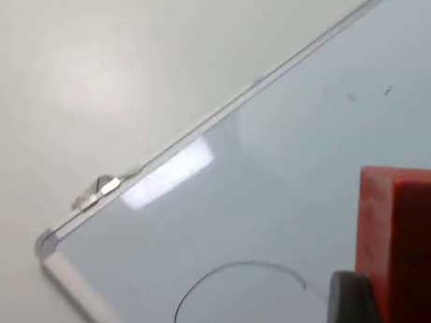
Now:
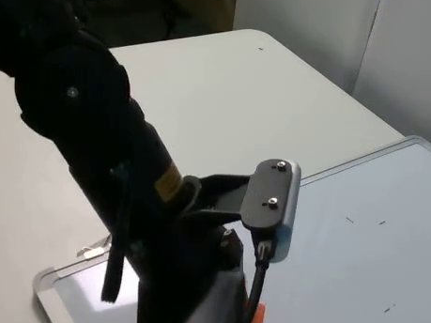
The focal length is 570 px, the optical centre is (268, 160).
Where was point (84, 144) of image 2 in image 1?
moved
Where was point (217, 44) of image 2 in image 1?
out of view
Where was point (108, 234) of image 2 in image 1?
[99, 175]
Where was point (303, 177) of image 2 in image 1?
[294, 54]
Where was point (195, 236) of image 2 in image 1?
moved
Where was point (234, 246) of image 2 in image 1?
moved
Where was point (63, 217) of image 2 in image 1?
[47, 167]
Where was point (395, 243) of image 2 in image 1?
[405, 112]
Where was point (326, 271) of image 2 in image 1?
[334, 165]
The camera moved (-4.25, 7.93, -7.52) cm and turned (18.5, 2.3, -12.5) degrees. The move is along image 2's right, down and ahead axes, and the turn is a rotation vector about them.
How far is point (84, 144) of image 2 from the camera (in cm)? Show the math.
Same point in image 1: it moved, so can't triangulate
Depth ≈ 30.7 cm
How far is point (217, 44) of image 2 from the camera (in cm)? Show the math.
Same point in image 1: out of view, so can't triangulate
Depth ≈ 105.5 cm
